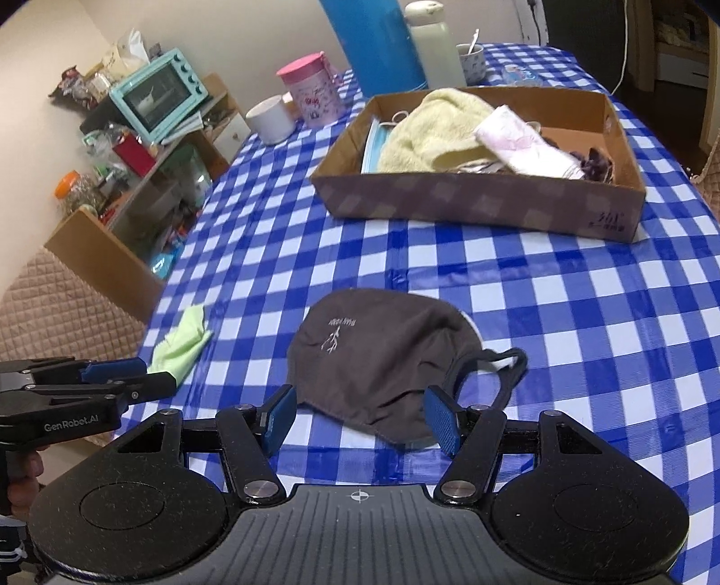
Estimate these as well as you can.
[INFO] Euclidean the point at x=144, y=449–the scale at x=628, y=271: can't see any scale
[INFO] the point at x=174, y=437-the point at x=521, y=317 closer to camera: the point at x=174, y=437
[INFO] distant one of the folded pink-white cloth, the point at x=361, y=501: the folded pink-white cloth
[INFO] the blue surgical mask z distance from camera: 42cm
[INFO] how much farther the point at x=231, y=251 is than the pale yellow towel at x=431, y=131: 11cm
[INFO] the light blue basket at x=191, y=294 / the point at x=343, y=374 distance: not found
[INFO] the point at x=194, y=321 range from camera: 38cm
